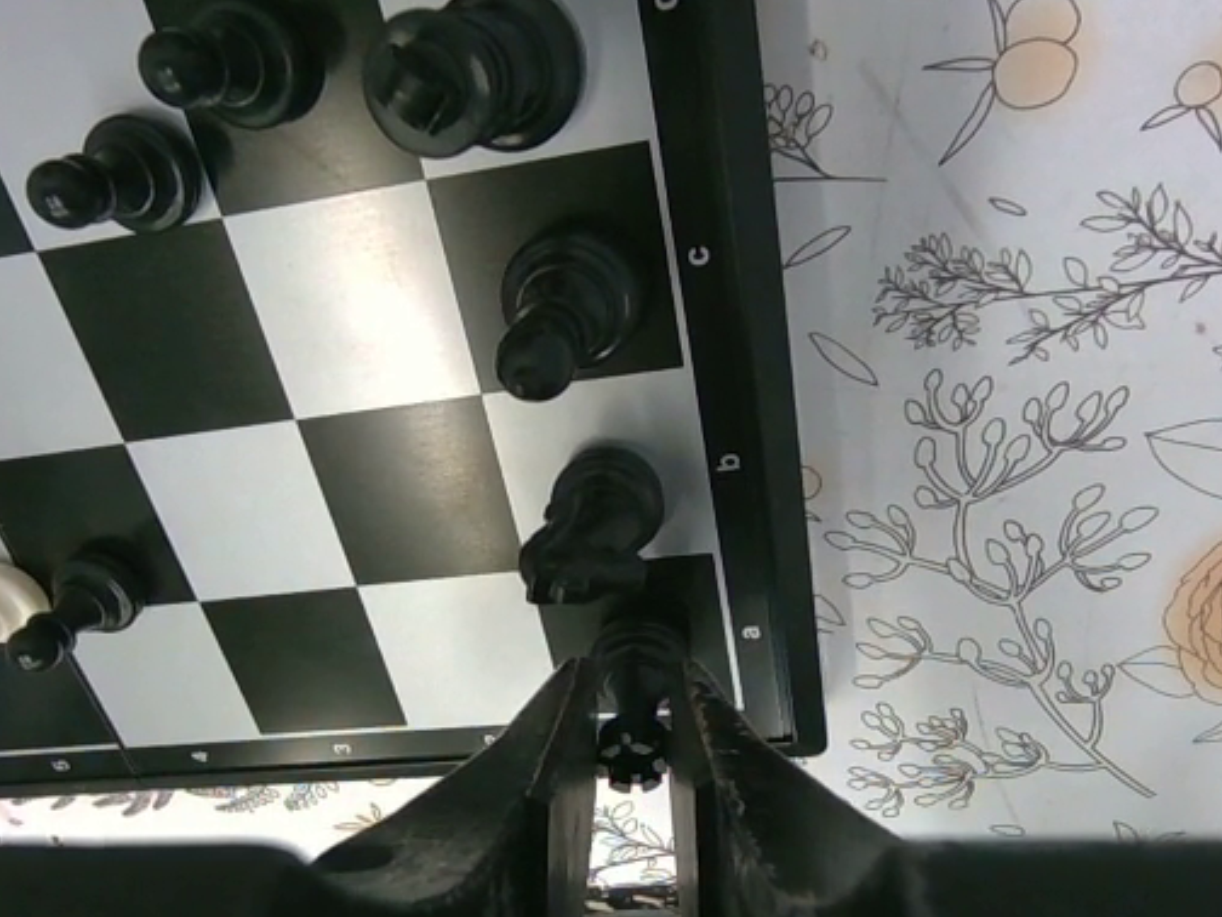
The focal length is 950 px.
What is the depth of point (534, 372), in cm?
10.9
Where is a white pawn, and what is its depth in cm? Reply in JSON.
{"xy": [1, 597], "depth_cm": 17.0}
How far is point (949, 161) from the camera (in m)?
0.138
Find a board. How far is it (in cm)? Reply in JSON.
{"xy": [253, 396], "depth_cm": 15.1}
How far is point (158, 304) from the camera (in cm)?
14.5
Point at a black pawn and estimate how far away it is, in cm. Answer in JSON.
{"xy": [134, 178], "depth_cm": 12.5}
